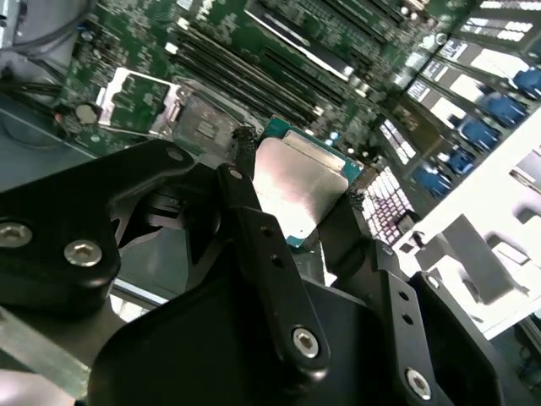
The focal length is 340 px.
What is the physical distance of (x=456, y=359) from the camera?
89 mm

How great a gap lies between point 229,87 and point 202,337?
294mm

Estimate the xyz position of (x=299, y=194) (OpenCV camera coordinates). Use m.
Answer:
(0.013, -0.003, 0.147)

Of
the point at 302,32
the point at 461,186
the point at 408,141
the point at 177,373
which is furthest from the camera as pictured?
the point at 408,141

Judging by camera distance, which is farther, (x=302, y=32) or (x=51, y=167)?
(x=51, y=167)

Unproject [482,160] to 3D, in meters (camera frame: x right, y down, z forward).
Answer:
(0.125, -0.024, 0.195)

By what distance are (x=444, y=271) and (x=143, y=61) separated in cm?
44.5

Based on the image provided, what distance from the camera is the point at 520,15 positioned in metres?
0.22

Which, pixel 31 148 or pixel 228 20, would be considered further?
pixel 31 148

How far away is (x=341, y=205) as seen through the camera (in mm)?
145

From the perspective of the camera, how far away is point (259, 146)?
0.14m

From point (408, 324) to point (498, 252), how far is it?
42.1 centimetres

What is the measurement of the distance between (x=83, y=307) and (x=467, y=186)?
0.690 feet

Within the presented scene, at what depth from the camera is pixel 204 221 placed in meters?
0.11

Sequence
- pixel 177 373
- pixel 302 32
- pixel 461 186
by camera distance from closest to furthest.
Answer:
pixel 177 373 < pixel 461 186 < pixel 302 32

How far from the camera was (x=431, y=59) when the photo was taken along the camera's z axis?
0.992ft

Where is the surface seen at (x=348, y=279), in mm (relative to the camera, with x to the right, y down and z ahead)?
(28, 27, 117)

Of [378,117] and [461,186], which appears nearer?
[461,186]

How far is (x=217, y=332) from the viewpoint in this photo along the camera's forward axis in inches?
2.55

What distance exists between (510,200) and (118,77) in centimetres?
43.7

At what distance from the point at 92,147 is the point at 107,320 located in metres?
0.35

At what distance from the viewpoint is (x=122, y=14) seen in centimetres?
29.6

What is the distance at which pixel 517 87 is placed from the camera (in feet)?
0.67
